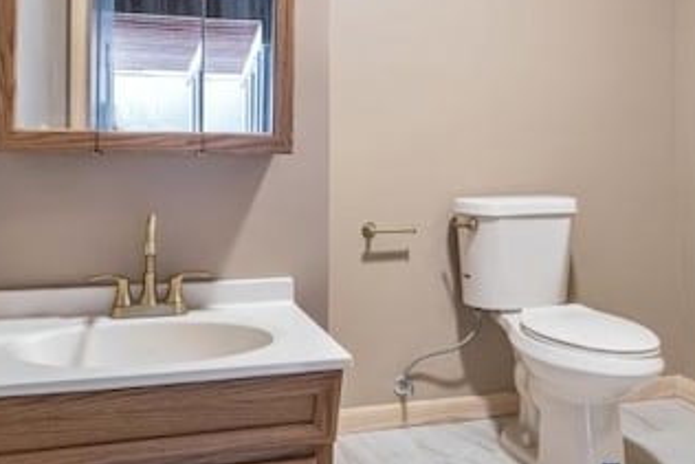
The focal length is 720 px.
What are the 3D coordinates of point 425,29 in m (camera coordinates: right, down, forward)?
(0.27, -0.71, 2.47)

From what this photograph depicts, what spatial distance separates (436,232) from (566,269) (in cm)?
46

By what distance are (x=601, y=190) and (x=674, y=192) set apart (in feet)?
1.08

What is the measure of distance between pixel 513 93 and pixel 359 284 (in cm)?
89

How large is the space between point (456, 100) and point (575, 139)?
510mm

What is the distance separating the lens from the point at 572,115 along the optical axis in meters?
2.68

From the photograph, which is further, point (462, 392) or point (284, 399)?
point (462, 392)

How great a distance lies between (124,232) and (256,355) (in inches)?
20.2

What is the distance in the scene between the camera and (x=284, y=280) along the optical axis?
170 cm

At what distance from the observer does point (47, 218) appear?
156cm

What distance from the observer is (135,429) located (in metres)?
1.23

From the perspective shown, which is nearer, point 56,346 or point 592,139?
point 56,346

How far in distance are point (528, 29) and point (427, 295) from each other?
3.41 ft

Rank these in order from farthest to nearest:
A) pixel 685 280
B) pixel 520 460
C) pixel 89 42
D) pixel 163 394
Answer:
pixel 685 280 → pixel 520 460 → pixel 89 42 → pixel 163 394

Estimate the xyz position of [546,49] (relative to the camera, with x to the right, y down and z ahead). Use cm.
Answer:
(74, -68, 263)

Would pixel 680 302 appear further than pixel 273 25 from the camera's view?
Yes

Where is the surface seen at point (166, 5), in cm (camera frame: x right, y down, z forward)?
(-40, -50, 154)

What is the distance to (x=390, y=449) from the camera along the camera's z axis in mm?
2426

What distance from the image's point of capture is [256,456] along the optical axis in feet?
4.30

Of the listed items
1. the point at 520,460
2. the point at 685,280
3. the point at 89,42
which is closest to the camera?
the point at 89,42

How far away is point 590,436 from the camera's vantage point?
84.7 inches

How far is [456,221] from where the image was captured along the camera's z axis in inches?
99.1

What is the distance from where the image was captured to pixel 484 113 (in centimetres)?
257
